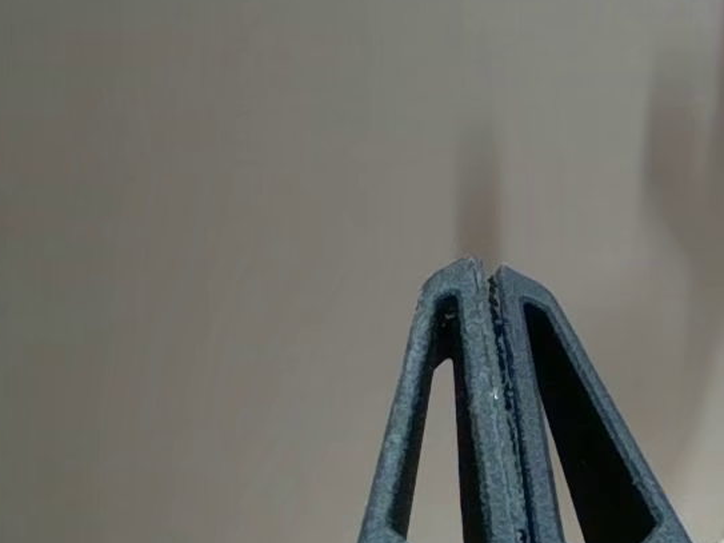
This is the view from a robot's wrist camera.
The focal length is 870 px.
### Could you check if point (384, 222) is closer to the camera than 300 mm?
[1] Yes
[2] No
[2] No

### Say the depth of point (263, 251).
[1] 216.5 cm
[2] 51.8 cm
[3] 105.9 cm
[2] 51.8 cm

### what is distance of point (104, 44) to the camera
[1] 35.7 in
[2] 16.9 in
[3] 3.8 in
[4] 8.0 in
[2] 16.9 in

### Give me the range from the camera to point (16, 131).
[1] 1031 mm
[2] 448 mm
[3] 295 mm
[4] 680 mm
[2] 448 mm

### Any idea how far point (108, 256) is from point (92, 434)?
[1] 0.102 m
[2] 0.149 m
[2] 0.149 m

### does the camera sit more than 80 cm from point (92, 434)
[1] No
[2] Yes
[1] No

